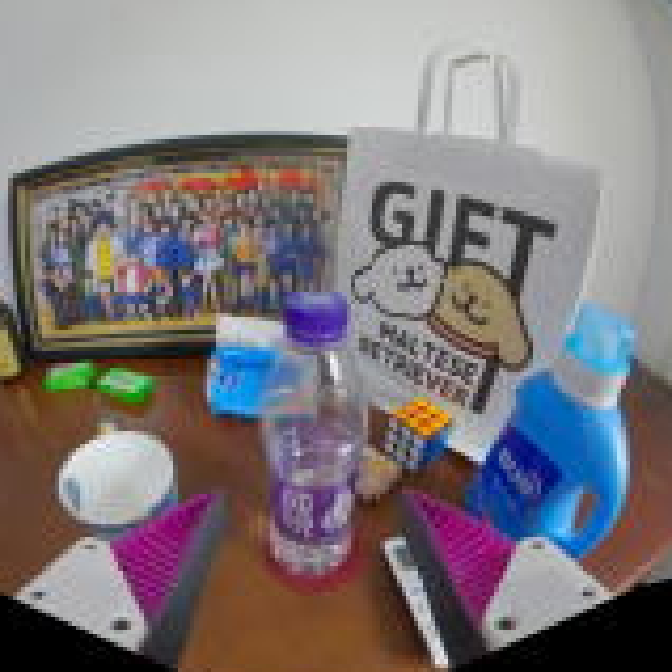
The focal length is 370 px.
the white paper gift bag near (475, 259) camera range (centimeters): 35
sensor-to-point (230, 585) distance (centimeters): 25
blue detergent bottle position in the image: (560, 450)
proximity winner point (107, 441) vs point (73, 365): point (107, 441)
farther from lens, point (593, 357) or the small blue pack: small blue pack
